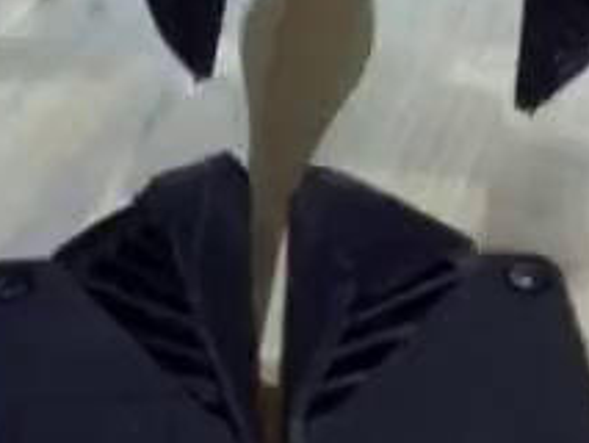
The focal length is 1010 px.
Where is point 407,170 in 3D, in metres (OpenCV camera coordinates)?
(0.045, -0.021, 0.407)

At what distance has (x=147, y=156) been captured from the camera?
0.406m

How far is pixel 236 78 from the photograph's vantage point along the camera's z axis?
0.444 meters

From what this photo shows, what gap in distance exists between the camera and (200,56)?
1.034 feet

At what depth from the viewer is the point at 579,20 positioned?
29.1 centimetres

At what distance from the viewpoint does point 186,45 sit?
0.310m

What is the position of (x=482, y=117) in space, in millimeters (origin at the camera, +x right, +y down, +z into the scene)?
(80, -45, 433)

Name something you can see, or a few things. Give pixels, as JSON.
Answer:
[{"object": "pale wooden spoon", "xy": [294, 98]}]

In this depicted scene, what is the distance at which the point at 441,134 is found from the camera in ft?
1.387

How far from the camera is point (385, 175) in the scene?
40.5 centimetres

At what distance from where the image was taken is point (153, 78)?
44.1 cm
